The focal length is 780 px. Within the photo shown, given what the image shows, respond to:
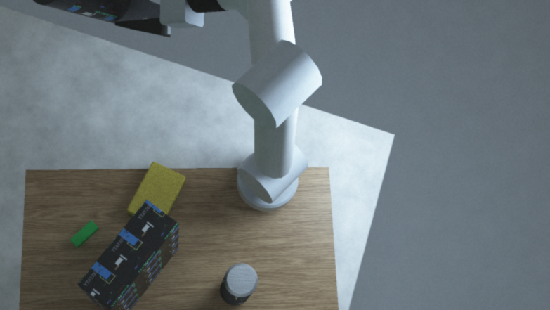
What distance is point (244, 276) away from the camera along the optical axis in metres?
1.23

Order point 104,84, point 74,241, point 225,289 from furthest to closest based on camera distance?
point 104,84 > point 74,241 > point 225,289

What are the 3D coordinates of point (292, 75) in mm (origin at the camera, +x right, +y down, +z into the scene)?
(23, -102, 1008)

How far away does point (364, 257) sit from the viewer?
2117 millimetres

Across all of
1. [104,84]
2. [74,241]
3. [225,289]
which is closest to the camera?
[225,289]

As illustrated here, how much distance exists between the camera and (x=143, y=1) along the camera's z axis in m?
1.30

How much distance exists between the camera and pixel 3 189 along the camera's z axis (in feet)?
4.46

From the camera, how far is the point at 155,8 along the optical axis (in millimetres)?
1367

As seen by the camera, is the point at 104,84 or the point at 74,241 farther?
the point at 104,84

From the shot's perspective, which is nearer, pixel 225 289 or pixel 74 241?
pixel 225 289

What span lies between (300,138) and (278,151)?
0.28 meters

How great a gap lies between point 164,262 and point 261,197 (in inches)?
7.68

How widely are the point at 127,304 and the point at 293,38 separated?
50.0 centimetres

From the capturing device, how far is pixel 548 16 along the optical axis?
7.893 feet

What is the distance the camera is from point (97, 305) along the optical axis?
132.2cm

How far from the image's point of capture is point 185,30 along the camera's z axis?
2.24m

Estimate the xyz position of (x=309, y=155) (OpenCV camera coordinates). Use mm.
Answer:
(63, 1, 1445)

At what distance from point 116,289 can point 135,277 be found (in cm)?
3.0

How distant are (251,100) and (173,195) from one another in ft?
1.31

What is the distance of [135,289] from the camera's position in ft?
3.97

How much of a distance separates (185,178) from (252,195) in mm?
121

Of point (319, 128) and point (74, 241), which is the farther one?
point (319, 128)

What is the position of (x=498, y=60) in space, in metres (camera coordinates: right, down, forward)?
(0.669, -0.284, 2.341)
